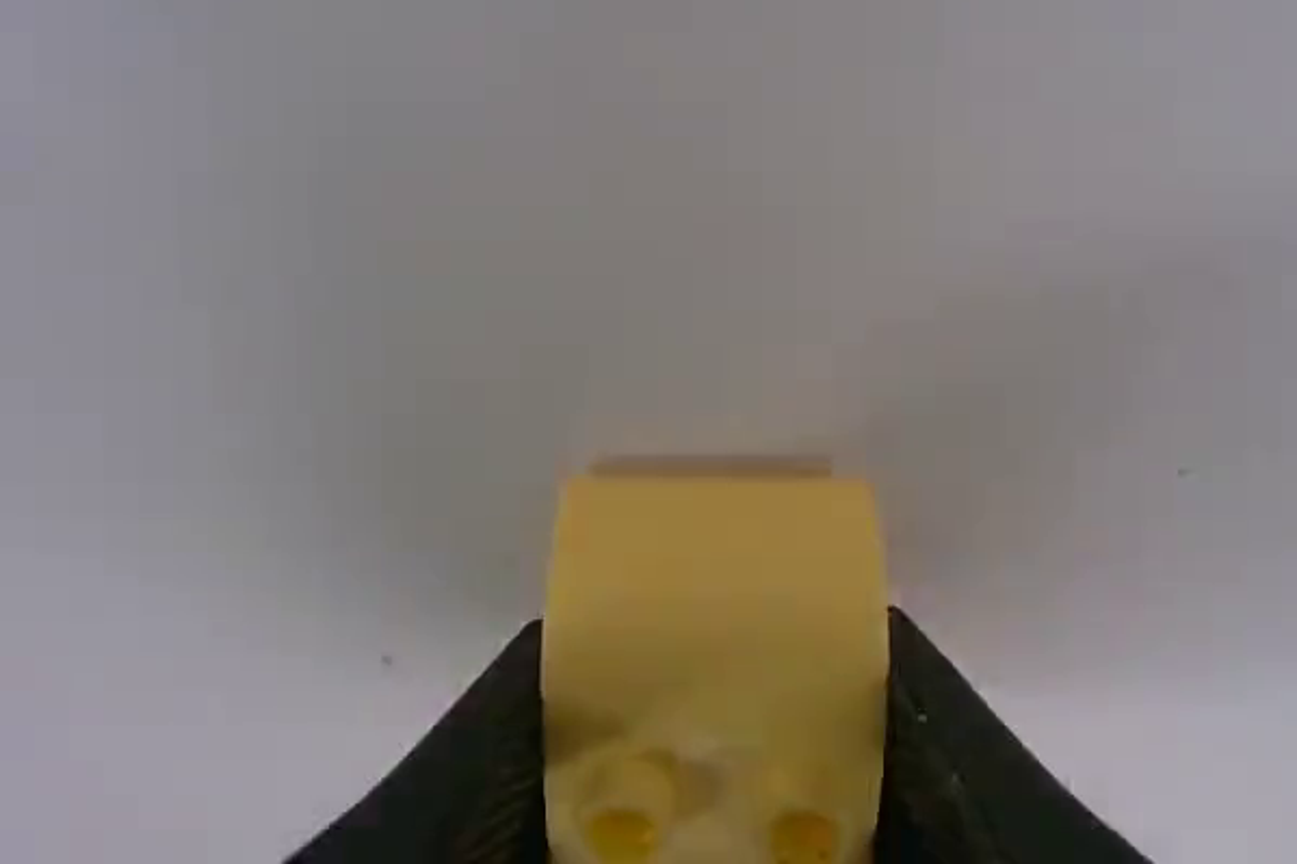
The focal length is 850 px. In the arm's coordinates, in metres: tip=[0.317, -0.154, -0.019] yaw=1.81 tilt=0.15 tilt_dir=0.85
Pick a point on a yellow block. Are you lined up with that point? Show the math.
Yellow block: pixel (715, 583)
Where the gripper would land: (715, 659)
Gap right in the image ≈ -0.001 m
Gap up in the image ≈ 0.021 m
Image right, in the arm's axes = (cos(yaw), sin(yaw)) = (cos(1.81), sin(1.81)) = (-0.237, 0.972)
Image up, in the arm's axes = (-sin(yaw), cos(yaw)) = (-0.972, -0.237)
Move = gap right · image right + gap up · image up = -0.001 · (-0.237, 0.972) + 0.021 · (-0.972, -0.237) = (-0.020, -0.006) m
Goal = tip + move = (0.317, -0.154) + (-0.020, -0.006) = (0.297, -0.160) m
Distance to move = √((-0.020)² + (-0.006)²) = 0.021 m
Lined up (within 0.02 m)? 0.021 ≥ 0.02, so no
